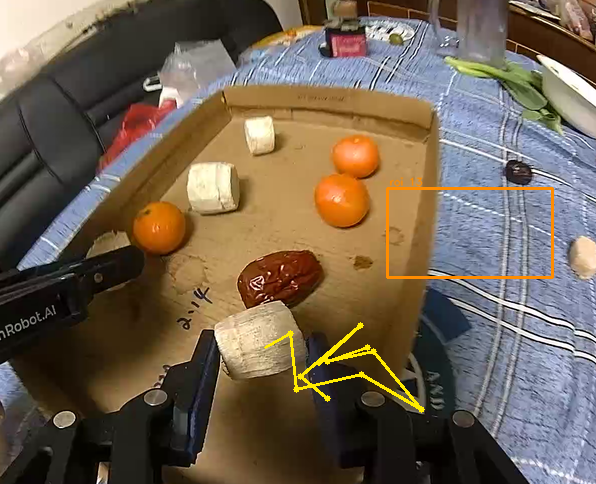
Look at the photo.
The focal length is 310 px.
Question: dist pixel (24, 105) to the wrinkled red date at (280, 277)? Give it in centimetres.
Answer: Approx. 105.2 cm

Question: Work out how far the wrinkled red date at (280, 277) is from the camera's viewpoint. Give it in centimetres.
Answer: Approx. 15.1 cm

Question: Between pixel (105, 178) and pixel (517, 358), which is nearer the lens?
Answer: Pixel (517, 358)

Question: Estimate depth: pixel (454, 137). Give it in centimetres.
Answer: Approx. 24.5 cm

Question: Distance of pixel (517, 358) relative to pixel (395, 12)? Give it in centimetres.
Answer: Approx. 115.5 cm

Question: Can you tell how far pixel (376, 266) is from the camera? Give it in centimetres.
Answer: Approx. 17.4 cm

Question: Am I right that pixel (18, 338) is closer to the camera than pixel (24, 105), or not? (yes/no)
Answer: Yes

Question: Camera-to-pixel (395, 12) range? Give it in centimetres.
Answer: Approx. 84.1 cm

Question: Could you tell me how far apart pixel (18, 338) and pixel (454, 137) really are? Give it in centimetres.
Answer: Approx. 32.0 cm

